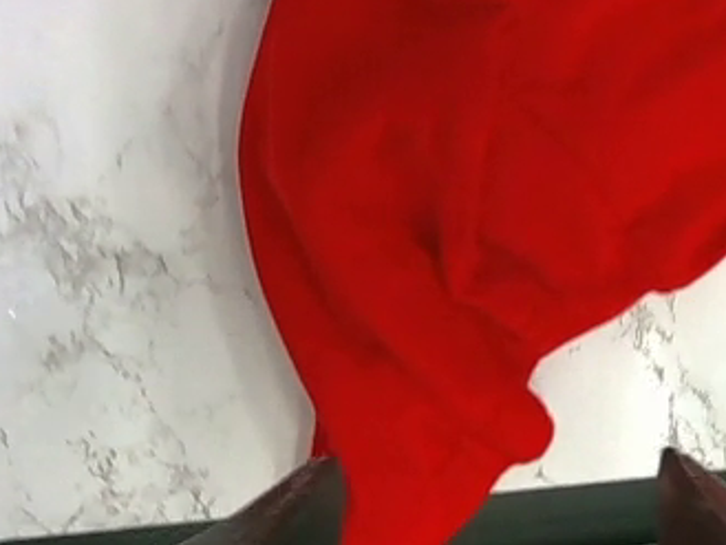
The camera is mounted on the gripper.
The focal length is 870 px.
Operator: Tell me if the point at (599, 230) is farther away than the point at (274, 5). Answer yes or no.
Robot: yes
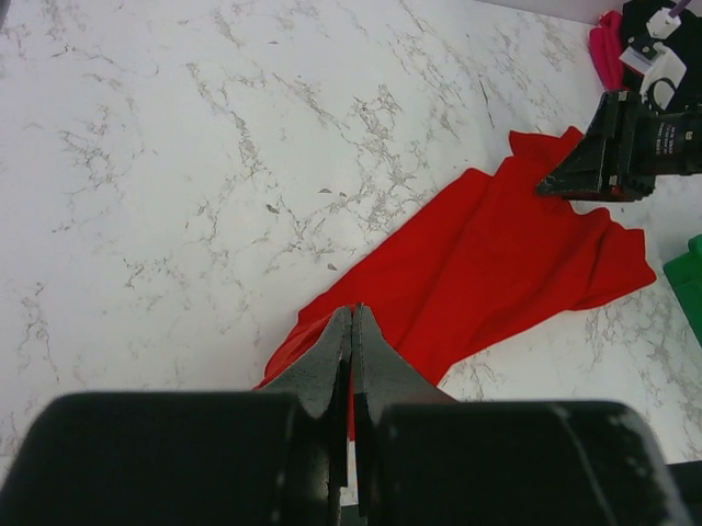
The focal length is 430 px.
Operator: Tell me if the point at (317, 223) is farther away than the point at (327, 350). Answer yes or no.
Robot: yes
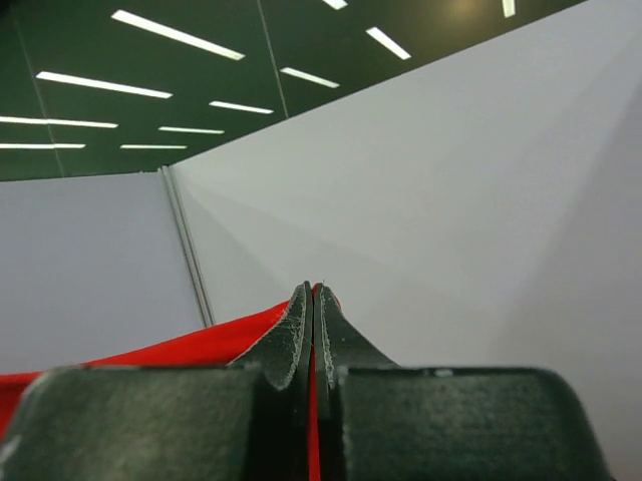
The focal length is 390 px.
Operator: Tell me if the point at (548, 63) is farther away than the point at (249, 85). Answer yes or no.
Robot: no
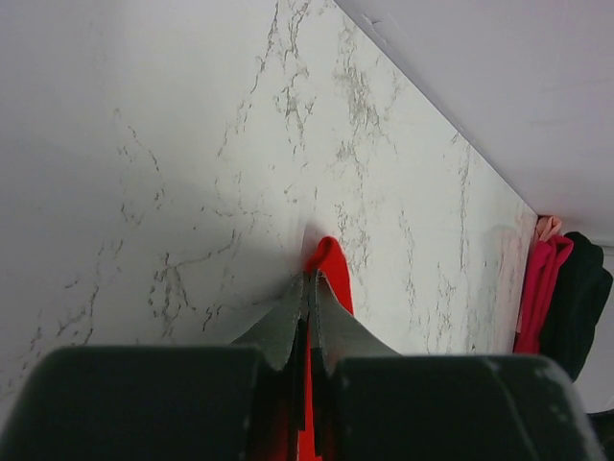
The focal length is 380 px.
Operator: Tell me if the point at (508, 147) is farther away than the point at (100, 316). Answer yes or no.
Robot: yes
